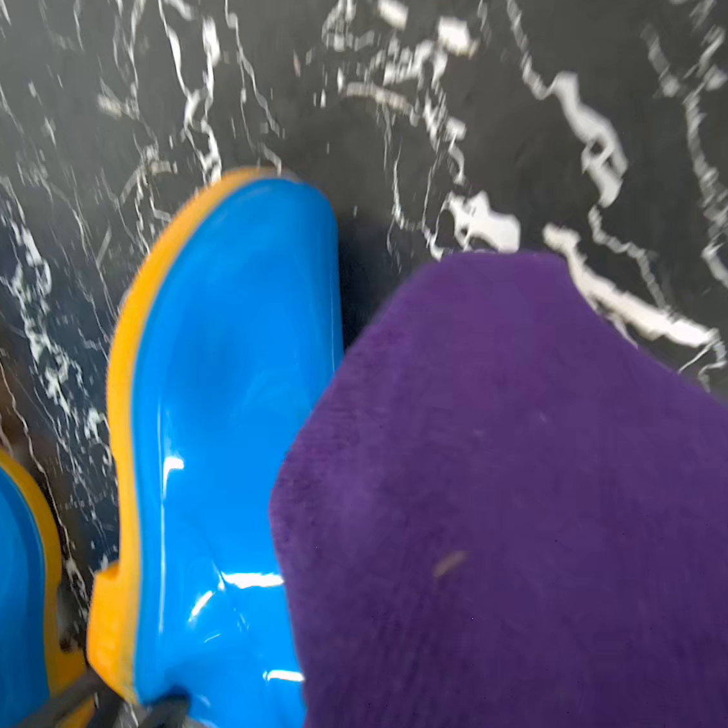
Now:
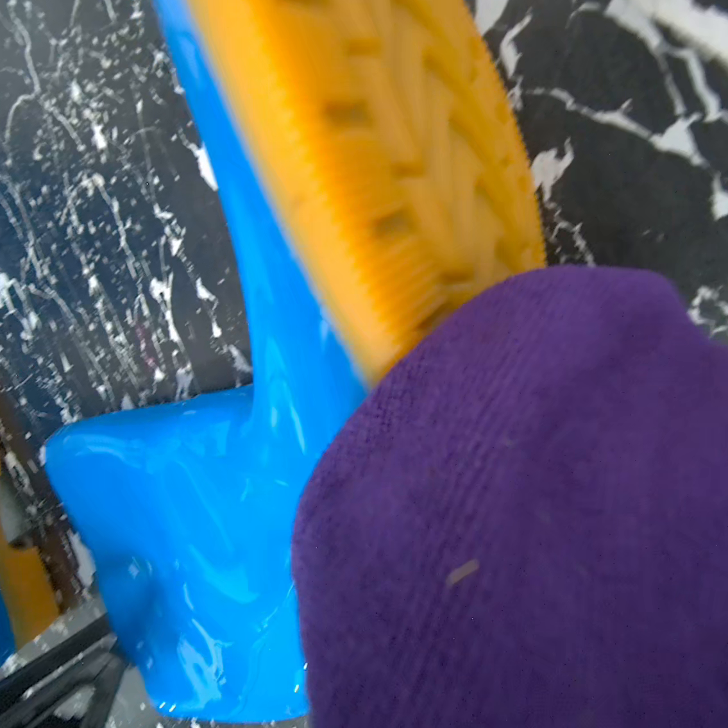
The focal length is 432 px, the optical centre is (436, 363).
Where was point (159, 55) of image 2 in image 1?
hidden
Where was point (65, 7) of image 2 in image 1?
hidden
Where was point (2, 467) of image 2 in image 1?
[63, 573]
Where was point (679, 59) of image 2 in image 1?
[609, 320]
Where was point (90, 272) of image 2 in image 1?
hidden
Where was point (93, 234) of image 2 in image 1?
hidden
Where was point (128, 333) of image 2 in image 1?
hidden
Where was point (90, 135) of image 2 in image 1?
hidden
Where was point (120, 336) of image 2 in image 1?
hidden
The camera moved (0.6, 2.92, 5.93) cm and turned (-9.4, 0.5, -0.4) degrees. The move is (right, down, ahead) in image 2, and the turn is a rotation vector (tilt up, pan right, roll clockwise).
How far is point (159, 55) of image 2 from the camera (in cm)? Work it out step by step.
Same point in image 1: hidden, so can't triangulate
Estimated depth ≈ 18.0 cm
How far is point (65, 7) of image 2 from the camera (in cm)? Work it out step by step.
Same point in image 1: hidden, so can't triangulate
Estimated depth ≈ 19.4 cm
